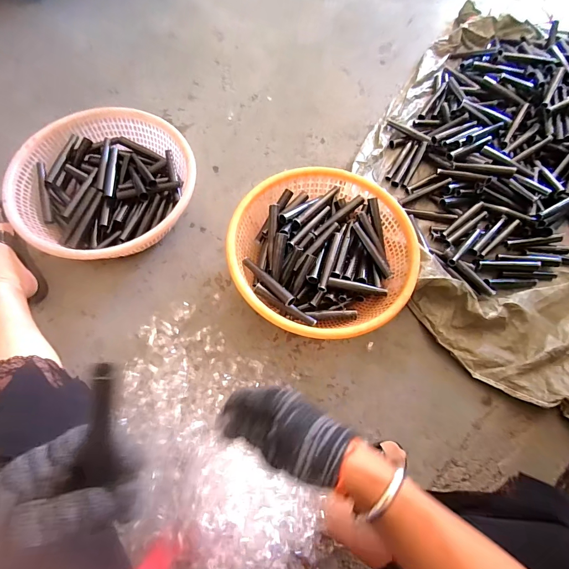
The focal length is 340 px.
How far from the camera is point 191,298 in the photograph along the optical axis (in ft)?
2.604

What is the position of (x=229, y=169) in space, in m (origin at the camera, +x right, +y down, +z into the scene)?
(-0.151, -0.318, 0.939)

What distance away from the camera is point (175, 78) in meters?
1.046

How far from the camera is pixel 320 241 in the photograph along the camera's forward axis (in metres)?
0.772

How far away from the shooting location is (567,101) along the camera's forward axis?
0.883 m

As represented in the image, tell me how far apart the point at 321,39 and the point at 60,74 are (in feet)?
2.766

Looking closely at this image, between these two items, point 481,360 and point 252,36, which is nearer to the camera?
point 481,360

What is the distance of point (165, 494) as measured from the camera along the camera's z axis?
1.891 ft

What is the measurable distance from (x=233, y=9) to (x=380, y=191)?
37.33 inches

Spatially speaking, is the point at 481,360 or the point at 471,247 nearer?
the point at 481,360

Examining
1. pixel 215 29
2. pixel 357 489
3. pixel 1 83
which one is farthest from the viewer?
pixel 215 29

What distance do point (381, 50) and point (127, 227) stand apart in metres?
1.008

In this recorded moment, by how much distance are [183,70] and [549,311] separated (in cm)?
123.5

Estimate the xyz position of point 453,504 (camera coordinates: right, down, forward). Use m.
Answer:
(0.193, 0.252, 0.388)

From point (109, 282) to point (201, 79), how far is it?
27.45 inches

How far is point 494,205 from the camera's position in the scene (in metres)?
0.873

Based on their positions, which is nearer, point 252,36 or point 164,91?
point 164,91

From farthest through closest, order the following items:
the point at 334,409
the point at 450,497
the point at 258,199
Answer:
the point at 258,199 > the point at 334,409 > the point at 450,497

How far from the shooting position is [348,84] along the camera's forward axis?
108.1 cm

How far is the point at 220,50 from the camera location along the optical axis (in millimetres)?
1105

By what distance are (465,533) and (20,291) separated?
797mm

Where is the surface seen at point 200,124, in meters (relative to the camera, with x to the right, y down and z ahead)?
(-0.243, -0.465, 0.983)

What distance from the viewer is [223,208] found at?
2.902ft
